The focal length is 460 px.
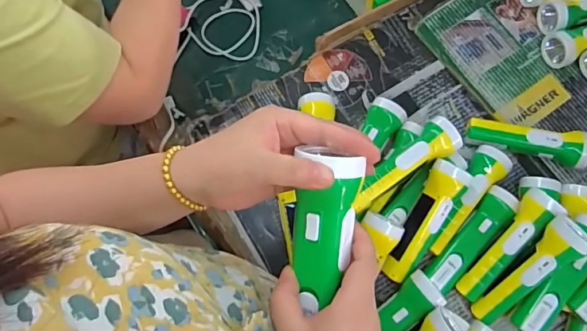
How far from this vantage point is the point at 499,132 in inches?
25.26

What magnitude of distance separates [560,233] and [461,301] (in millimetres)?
170

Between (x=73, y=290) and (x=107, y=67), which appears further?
(x=107, y=67)

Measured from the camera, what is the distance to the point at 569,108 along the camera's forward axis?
0.691 metres

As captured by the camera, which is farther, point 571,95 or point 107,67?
point 571,95

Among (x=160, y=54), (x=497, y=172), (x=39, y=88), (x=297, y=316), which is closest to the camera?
(x=297, y=316)

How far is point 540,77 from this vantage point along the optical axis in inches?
27.79

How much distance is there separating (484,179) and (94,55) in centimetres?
51.0

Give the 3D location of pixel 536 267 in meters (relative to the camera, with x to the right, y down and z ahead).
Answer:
(0.301, 0.126, 0.544)

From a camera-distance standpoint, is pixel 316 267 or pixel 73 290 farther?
pixel 316 267

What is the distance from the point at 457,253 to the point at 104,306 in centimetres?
48.9

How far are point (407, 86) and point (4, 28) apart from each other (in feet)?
1.719

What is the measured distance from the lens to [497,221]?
23.84 inches

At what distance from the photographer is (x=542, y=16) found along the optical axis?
0.716 m

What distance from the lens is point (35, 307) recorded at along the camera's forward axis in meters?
0.219

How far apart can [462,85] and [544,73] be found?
13.5cm

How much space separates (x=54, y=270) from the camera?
248 mm

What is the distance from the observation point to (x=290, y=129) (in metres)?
0.334

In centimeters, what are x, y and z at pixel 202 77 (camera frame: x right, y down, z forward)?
(-14.5, -14.2, 74.6)

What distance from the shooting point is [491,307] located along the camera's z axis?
22.51 inches

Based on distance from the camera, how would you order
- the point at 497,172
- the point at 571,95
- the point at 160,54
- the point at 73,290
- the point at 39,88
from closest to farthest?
the point at 73,290, the point at 39,88, the point at 160,54, the point at 497,172, the point at 571,95

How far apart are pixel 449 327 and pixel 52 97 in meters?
0.510

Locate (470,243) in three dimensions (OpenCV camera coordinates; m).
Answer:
(0.242, 0.107, 0.607)
